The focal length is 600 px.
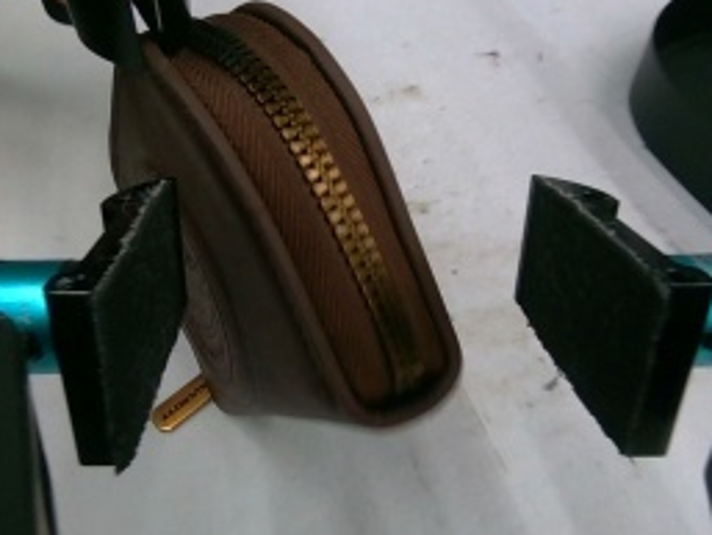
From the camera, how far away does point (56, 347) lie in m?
0.072

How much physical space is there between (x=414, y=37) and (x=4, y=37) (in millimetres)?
229

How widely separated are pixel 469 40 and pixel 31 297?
282mm

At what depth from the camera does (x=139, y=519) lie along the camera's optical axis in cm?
16.3

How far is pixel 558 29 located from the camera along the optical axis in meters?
0.318

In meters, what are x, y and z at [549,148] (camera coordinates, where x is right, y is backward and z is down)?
(0.081, -0.259, -0.050)

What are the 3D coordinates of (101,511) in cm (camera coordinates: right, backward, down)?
(-7.1, -16.4, 6.8)

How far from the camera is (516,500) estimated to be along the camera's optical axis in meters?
0.168

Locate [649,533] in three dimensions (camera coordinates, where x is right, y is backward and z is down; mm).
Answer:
(76, -164, 69)

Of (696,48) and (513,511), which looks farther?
(696,48)

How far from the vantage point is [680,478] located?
17.3 cm

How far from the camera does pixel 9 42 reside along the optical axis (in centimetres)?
31.6

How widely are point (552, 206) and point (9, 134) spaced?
0.258m

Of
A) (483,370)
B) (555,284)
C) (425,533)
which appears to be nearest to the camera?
(555,284)

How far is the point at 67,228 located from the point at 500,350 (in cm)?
16.8

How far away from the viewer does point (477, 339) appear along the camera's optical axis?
200 millimetres

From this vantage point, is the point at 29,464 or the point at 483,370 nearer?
the point at 29,464

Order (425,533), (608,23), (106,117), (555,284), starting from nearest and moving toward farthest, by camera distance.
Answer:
1. (555,284)
2. (425,533)
3. (106,117)
4. (608,23)

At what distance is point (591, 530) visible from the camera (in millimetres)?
164

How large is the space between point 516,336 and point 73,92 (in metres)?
0.236

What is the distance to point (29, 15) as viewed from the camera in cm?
33.4

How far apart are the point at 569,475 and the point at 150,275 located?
5.33 inches
